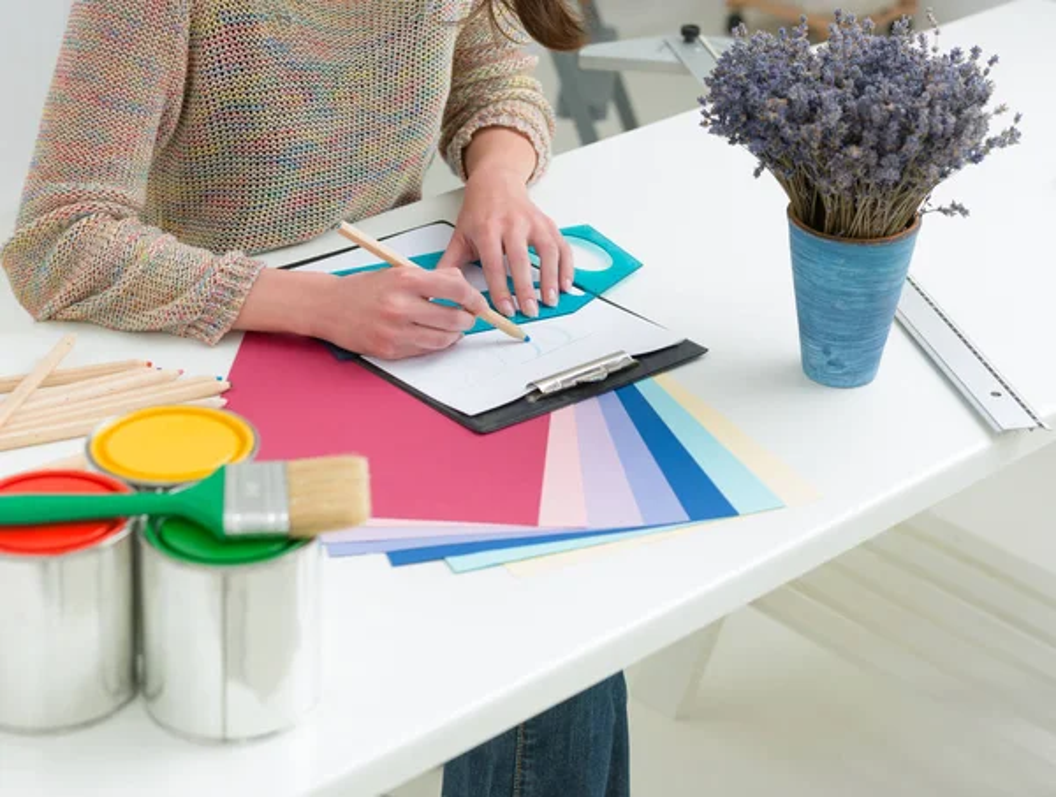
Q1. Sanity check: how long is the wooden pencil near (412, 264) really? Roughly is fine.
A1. I'd put the wooden pencil near (412, 264) at 0.2 meters.

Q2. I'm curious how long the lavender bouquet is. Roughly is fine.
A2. It comes to about 0.2 meters.

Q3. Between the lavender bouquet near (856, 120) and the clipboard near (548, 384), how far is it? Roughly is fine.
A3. Best guess: 0.3 meters.

